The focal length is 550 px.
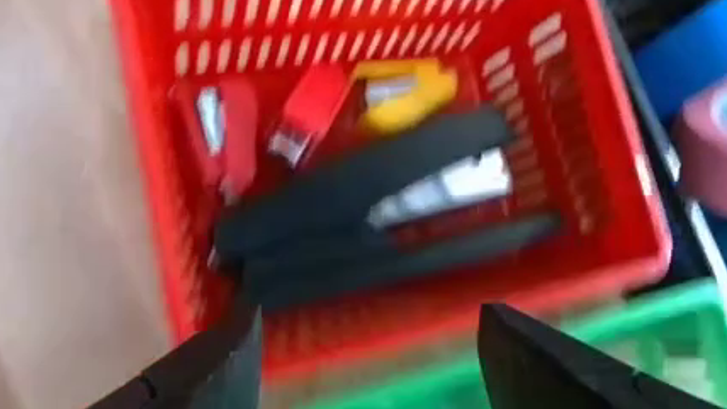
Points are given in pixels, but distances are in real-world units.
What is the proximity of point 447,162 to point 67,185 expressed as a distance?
130 mm

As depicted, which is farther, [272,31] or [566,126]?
[566,126]

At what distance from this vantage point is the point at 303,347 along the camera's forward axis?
14.6 centimetres

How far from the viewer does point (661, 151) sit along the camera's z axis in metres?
0.20

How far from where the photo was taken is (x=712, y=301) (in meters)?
0.18

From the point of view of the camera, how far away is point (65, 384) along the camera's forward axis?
165 millimetres

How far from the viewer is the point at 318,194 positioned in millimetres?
176

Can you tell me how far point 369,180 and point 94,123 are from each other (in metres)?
0.10

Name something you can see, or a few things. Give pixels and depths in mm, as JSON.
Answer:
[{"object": "red basket", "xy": [454, 323], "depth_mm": 153}, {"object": "black stapler", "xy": [386, 214], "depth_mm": 188}]

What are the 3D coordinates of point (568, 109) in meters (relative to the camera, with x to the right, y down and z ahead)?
(0.071, -0.033, 0.201)

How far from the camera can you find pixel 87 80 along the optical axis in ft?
0.62

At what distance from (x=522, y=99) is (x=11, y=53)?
0.18m

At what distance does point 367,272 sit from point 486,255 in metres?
0.04

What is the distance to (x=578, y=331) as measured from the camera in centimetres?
16.6

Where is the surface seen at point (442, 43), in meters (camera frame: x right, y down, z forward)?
(0.030, -0.062, 0.218)

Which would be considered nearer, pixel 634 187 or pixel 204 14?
pixel 204 14

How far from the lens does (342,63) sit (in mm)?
208

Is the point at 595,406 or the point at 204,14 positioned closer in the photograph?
the point at 595,406
